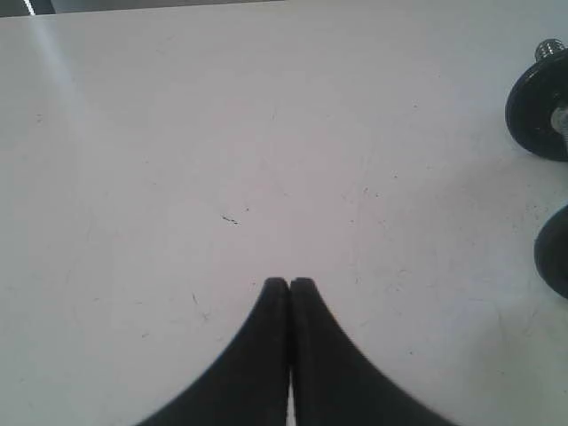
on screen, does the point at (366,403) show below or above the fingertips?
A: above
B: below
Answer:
B: below
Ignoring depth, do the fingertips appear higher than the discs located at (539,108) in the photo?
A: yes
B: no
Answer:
B: no
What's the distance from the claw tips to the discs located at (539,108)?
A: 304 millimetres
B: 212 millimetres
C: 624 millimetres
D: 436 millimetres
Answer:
A: 304 millimetres
